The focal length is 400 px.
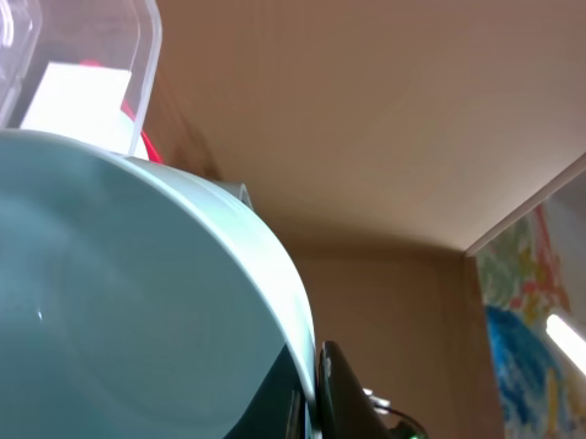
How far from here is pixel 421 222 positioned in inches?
38.93

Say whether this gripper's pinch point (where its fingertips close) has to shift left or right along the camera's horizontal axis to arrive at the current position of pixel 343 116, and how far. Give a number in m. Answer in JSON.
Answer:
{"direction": "right", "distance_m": 0.081}

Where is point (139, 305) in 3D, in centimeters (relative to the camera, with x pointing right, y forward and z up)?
(-5.4, 14.4, -3.1)

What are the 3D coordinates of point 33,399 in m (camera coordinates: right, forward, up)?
(-0.082, 0.129, -0.057)

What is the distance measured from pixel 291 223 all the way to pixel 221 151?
333 millimetres

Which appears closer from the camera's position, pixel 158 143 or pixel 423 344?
pixel 158 143

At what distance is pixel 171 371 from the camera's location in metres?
0.14

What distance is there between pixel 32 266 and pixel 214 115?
57.8 centimetres

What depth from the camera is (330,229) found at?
1063mm

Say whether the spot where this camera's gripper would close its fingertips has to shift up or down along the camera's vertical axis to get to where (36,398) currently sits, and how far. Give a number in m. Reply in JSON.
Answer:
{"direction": "down", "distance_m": 0.023}

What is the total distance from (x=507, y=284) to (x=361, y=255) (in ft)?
4.35

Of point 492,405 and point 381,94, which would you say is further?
point 492,405

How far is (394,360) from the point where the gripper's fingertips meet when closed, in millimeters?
1062

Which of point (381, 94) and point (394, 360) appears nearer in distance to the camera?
point (381, 94)

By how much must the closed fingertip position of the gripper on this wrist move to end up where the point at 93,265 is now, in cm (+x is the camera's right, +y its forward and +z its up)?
(-7.4, 4.6, 1.8)

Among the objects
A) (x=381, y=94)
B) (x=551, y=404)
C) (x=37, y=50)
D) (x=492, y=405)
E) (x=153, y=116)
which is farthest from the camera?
(x=551, y=404)

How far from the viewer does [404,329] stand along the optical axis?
108.7 cm

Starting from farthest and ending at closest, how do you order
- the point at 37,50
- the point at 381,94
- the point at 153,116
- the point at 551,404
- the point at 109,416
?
the point at 551,404 → the point at 381,94 → the point at 153,116 → the point at 37,50 → the point at 109,416

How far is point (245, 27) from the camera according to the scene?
508 millimetres

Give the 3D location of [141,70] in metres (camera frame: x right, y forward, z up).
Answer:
(-0.112, 0.297, 0.110)

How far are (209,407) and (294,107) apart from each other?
56.2 cm

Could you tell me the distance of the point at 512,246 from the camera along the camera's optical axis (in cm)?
215.0

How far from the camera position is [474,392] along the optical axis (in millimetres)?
995

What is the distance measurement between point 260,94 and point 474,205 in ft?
1.88

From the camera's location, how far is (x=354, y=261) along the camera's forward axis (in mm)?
1194

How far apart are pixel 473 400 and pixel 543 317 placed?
1.32 meters

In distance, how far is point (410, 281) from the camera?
1.14m
